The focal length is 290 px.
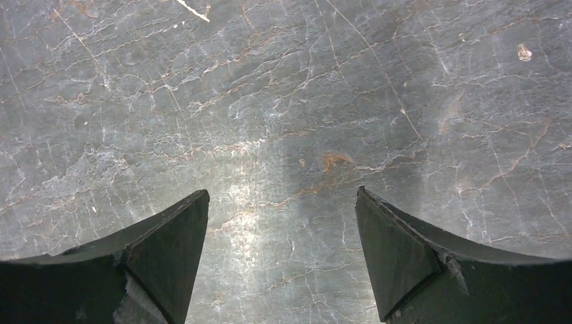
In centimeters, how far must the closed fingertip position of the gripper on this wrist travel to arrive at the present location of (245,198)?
7.2

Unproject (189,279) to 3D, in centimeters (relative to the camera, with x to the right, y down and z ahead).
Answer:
(-3.9, 4.7, 11.8)

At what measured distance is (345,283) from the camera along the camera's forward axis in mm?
204

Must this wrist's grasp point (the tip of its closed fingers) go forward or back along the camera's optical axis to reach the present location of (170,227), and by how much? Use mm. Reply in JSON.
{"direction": "back", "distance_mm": 51}

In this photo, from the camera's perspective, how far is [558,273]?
42 millimetres

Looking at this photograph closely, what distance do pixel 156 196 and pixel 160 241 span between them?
0.518 feet

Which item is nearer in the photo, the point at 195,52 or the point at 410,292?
the point at 410,292

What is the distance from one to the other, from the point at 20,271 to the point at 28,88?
29.5cm

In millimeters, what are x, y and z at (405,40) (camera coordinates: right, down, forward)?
(75, -75, 179)

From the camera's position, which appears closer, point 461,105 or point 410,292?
point 410,292

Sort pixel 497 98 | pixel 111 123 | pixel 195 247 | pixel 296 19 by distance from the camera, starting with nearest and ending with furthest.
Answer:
1. pixel 195 247
2. pixel 497 98
3. pixel 296 19
4. pixel 111 123

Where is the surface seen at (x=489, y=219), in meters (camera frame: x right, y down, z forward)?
(0.126, 0.034, 0.177)

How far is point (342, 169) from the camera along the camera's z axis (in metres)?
0.20

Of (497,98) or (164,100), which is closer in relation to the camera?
(497,98)

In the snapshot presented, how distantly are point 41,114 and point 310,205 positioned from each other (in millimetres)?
250

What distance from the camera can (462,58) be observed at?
172 millimetres

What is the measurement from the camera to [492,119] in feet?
0.56

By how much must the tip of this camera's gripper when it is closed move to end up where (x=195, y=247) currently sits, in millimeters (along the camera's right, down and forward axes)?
(-37, 20, -22)

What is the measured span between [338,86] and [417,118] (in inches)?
2.13

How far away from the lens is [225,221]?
0.728 ft

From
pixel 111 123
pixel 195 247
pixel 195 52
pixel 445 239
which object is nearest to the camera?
pixel 445 239

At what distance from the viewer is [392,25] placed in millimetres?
180

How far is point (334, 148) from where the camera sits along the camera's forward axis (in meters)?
0.20

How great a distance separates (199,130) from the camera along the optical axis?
0.22 meters

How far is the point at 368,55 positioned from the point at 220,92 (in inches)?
4.15

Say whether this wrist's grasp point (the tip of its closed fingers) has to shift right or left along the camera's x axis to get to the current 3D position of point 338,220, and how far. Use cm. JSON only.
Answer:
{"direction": "right", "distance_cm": 3.9}
